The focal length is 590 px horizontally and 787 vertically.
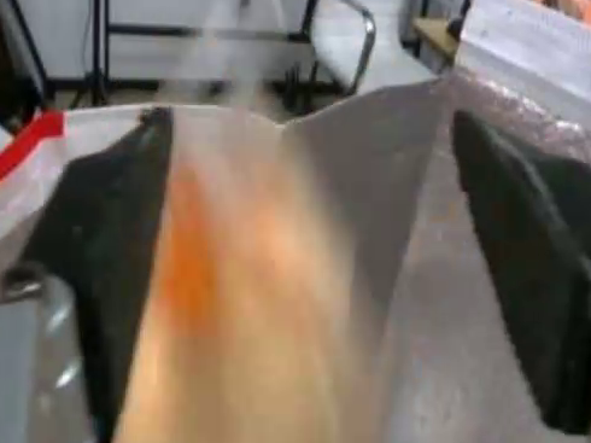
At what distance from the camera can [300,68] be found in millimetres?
3278

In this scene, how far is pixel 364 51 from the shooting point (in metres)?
2.055

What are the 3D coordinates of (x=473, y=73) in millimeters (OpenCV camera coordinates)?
(93, -59, 308)

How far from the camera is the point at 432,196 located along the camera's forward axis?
335 mm

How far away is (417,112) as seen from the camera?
0.317 meters

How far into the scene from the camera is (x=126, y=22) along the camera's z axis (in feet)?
9.354

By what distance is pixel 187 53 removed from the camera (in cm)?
299.6

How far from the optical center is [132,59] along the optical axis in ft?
9.531

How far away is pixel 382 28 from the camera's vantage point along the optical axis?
2.498m

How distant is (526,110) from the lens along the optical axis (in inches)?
11.66

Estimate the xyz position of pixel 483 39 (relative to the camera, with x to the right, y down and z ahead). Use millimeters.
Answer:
(97, -71, 301)
